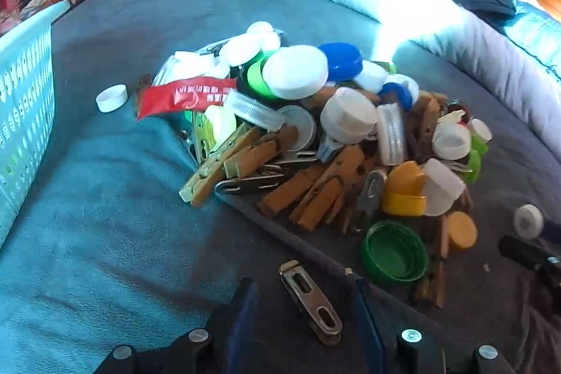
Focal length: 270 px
Turning the picture 90 degrees clockwise into portrait, which half would hold the green cap at pixel (394, 250), the bottom or top?

Bottom

If you widened the canvas to add room next to the metal clip on the side away from the lone white cap at pixel (112, 97), which edge would you extend, right or left?

Right

If you cropped rows off the top of the photo one at a time, which of the lone white cap at pixel (112, 97) or the green cap at pixel (394, 250) would disappear first?

The lone white cap

If the photo were rotated 90 degrees clockwise, which would be further left: the metal clip or the lone white cap at pixel (112, 97)?

The metal clip

In a mirrored copy of this image, which would be further left, the green cap at pixel (394, 250) or the lone white cap at pixel (112, 97)?

The green cap

